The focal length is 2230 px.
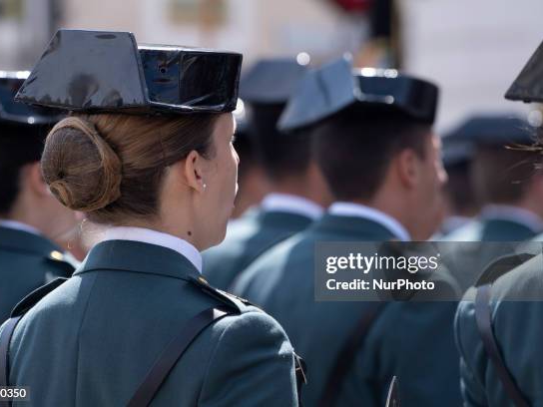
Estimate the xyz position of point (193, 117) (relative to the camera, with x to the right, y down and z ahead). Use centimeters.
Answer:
(-15, -17, 434)

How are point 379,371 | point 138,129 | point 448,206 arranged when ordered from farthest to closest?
point 448,206
point 379,371
point 138,129

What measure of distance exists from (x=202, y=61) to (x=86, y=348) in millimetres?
613

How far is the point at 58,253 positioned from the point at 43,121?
1.60 ft

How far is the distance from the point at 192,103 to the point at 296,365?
54cm

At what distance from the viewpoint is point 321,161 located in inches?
286

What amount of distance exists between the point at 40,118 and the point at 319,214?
253 centimetres

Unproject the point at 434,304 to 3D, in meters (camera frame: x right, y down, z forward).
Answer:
(0.45, 0.28, 6.16)

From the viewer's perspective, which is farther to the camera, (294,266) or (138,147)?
(294,266)

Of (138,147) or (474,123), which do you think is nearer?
(138,147)

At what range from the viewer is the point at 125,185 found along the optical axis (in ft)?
14.1

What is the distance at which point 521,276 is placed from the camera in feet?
15.9

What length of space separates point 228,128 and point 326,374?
5.80 ft

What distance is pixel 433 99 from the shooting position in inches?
293

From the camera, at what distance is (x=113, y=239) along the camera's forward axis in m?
4.37

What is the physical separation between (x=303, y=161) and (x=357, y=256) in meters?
3.53

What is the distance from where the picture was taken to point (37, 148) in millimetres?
6500

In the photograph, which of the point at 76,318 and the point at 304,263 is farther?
the point at 304,263

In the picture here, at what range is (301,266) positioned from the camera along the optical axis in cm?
668

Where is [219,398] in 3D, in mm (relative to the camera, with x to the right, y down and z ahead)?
(-93, 345, 3949)

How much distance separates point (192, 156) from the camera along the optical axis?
434cm

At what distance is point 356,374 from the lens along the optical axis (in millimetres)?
6126

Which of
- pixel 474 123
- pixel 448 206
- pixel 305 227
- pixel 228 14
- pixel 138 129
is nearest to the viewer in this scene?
pixel 138 129
